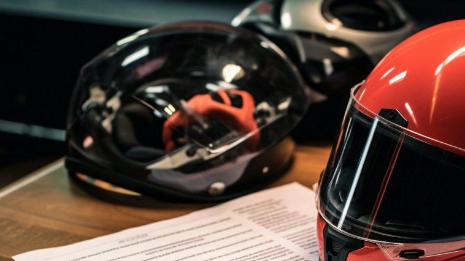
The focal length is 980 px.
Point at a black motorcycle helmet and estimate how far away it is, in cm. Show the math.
Position in the image: (186, 112)
Edge pixels: (67, 125), (307, 99)
Size in pixels = √((307 − 67)² + (125 − 99)²) = 241 px
Real size ≈ 31.2 cm
Distance = focal length × real size ÷ size in pixels = 980 × 31.2 ÷ 241 = 126.9 cm
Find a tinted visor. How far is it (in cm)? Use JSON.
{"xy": [419, 187], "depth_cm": 101.8}
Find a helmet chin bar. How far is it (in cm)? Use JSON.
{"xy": [337, 251], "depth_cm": 105.3}
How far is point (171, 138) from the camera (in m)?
1.24
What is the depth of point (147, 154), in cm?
123.5
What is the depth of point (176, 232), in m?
1.18
